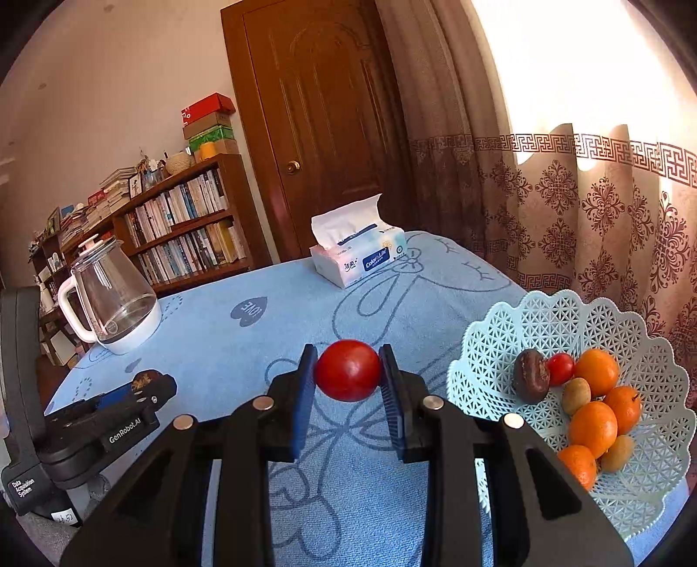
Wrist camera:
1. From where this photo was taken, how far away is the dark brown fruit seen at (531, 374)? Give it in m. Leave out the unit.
0.147
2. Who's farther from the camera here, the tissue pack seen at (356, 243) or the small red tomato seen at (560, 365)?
tissue pack
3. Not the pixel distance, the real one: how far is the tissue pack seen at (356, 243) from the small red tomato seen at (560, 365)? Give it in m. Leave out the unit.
0.302
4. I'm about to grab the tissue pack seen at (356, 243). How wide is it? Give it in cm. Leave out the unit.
12.9
